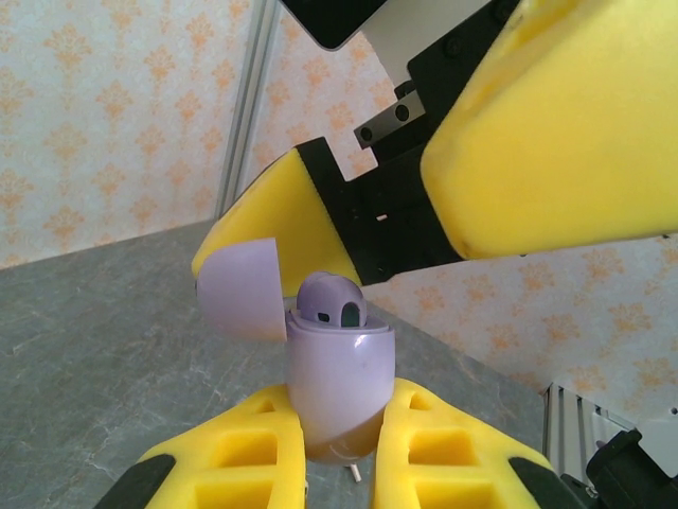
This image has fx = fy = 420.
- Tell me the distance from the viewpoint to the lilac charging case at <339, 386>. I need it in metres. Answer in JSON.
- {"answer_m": 0.072}
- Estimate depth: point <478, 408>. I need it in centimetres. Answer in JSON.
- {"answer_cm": 58.3}
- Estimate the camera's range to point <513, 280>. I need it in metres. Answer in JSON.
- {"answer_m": 0.690}
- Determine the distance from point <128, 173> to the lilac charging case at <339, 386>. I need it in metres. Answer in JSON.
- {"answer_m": 0.722}
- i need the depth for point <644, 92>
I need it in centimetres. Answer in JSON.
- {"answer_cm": 4.6}
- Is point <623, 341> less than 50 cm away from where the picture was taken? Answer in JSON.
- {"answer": false}
